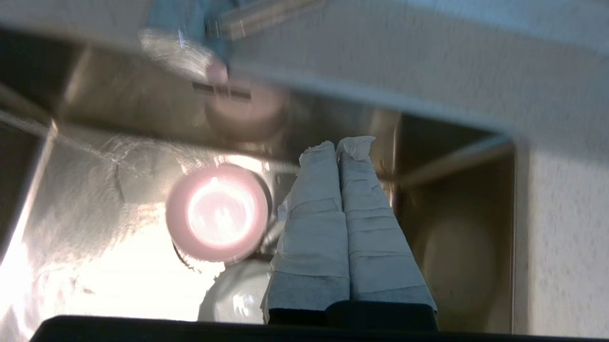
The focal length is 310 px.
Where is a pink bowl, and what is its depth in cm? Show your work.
Position in the image: (216, 214)
Edge pixels: (167, 223), (267, 205)
Span in the image = sqrt((267 - 167)**2 + (223 - 205)**2) = 102 px
Actual span ~ 13.2 cm
Depth = focal length * actual span / span in the image = 310 * 13.2 / 102 = 40.1 cm
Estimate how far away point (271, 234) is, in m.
0.42
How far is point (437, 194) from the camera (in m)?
0.37
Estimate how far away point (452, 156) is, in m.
0.34
